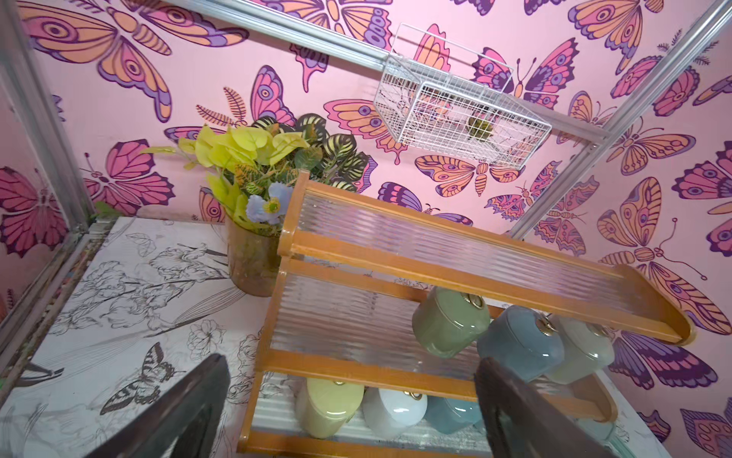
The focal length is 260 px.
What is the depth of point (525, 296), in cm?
26.8
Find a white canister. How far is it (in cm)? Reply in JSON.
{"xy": [392, 409], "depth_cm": 34.4}
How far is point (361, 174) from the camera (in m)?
0.487
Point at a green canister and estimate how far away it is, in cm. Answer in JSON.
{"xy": [451, 318], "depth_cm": 30.3}
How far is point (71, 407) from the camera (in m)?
0.317
